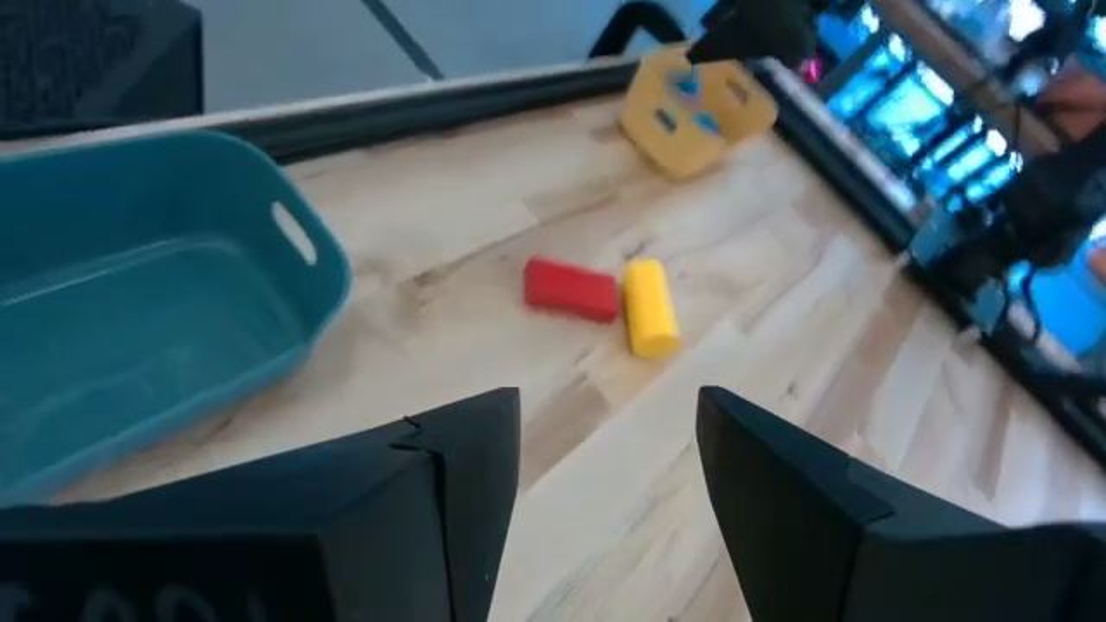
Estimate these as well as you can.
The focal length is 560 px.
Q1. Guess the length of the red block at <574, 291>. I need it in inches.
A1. The longest measurement of the red block at <574, 291> is around 2.5 inches.

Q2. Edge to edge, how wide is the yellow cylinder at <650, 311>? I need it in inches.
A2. The yellow cylinder at <650, 311> is approximately 1.1 inches in width.

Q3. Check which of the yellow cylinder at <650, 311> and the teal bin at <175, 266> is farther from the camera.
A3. Between the yellow cylinder at <650, 311> and the teal bin at <175, 266>, the more distant from the lens is the yellow cylinder.

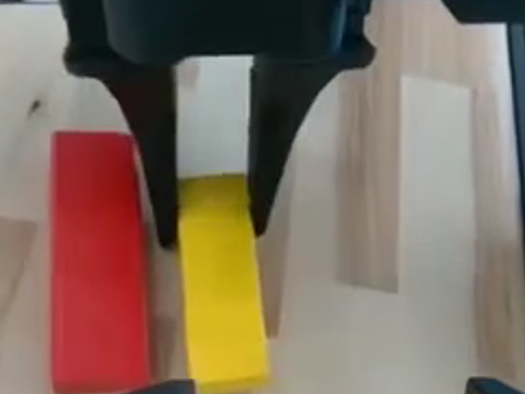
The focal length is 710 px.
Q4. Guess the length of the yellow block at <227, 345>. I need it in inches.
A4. The longest measurement of the yellow block at <227, 345> is around 3.1 inches.

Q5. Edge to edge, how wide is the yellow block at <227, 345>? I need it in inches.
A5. The yellow block at <227, 345> is approximately 1.0 inches in width.

